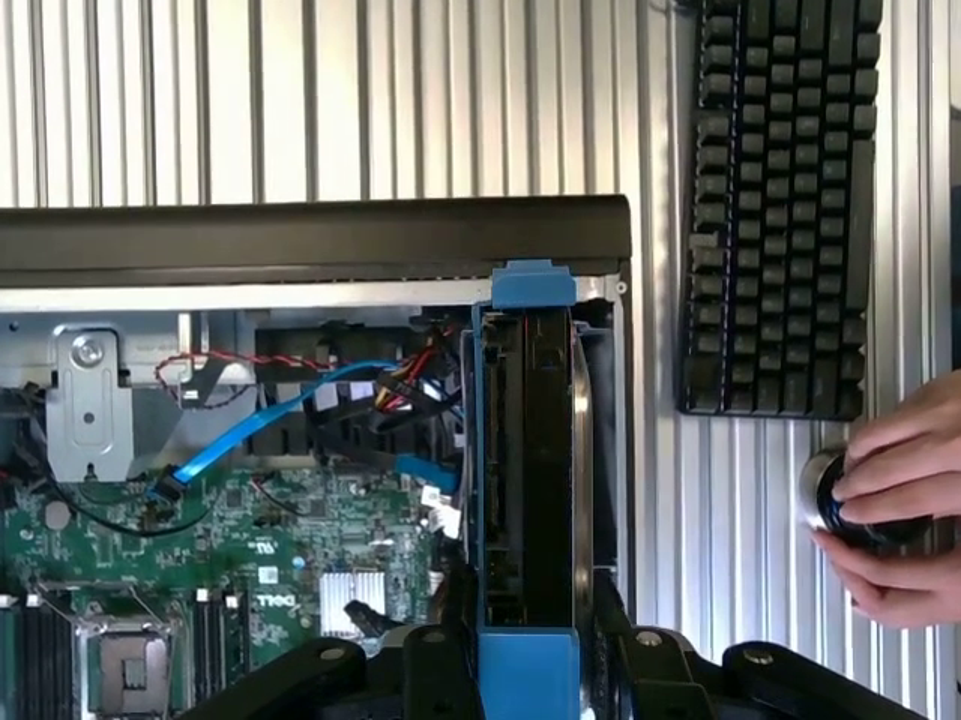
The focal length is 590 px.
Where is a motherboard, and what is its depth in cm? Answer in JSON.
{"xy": [147, 623], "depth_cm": 41.1}
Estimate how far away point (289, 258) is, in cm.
25.9
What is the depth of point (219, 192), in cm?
43.4
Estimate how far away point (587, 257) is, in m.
0.257
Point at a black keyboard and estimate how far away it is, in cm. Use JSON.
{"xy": [786, 116], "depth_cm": 39.7}
